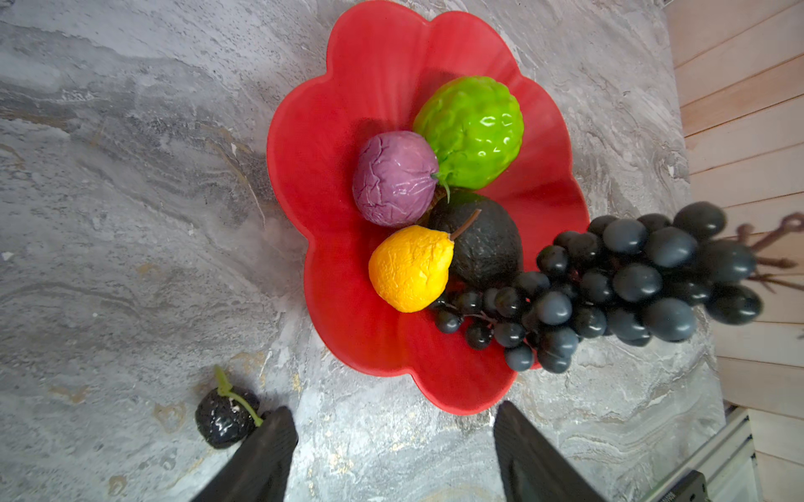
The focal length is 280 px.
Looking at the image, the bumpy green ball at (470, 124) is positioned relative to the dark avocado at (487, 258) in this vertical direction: up.
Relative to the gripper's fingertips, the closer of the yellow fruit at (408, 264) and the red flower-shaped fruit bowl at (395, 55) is the yellow fruit.
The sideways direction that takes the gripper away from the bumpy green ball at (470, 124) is left.
